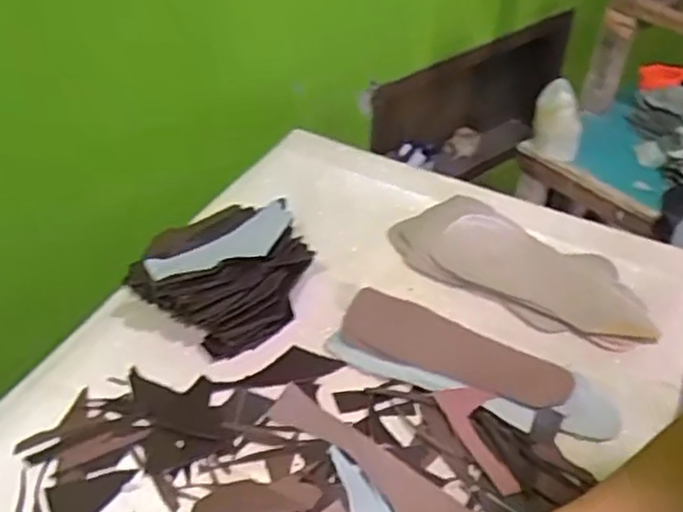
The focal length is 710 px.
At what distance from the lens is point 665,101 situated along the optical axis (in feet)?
4.21

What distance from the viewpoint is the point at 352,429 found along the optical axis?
68.7 centimetres

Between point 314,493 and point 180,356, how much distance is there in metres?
0.22

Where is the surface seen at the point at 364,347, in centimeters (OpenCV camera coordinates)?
(2.4, 9.7, 75.6)

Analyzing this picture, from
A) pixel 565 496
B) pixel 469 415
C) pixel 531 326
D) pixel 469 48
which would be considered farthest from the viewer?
pixel 469 48

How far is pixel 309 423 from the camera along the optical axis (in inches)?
27.26

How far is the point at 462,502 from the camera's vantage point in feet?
2.08

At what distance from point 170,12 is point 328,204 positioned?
12.24 inches

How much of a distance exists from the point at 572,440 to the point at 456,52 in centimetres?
105.7

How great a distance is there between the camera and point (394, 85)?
1376 millimetres

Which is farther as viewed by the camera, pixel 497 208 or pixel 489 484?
pixel 497 208

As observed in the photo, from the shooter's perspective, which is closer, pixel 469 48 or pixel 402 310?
pixel 402 310

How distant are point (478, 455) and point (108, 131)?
68.6cm

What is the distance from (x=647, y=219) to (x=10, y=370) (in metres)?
1.08

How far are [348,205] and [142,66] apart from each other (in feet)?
1.14

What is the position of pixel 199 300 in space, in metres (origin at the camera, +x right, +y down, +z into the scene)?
(-0.141, 0.044, 0.709)

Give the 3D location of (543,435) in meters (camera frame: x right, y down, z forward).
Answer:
(0.195, 0.174, 0.680)

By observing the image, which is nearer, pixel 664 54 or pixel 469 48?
pixel 664 54

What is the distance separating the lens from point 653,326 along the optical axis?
0.77m

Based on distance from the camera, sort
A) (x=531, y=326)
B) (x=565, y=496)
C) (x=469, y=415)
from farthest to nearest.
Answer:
(x=531, y=326)
(x=469, y=415)
(x=565, y=496)

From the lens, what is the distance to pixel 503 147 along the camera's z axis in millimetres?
1823

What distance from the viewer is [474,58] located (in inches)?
60.97

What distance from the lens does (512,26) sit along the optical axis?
1573 millimetres
